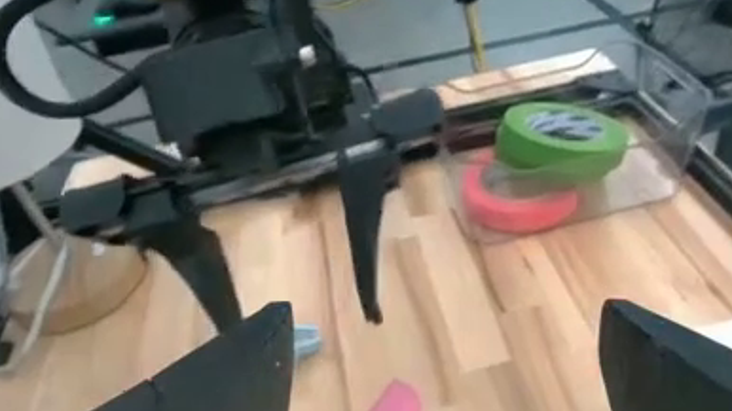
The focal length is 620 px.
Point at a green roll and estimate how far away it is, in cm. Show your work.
Position in the image: (560, 141)
Edges: (497, 133), (623, 154)
Size in pixels = sqrt((623 - 497)^2 + (154 - 133)^2) = 128 px
True size ≈ 12.0 cm
Depth = focal length * true size / size in pixels = 620 * 12.0 / 128 = 58.1 cm
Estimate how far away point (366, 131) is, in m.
0.278
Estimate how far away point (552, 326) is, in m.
0.518
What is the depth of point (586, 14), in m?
3.029
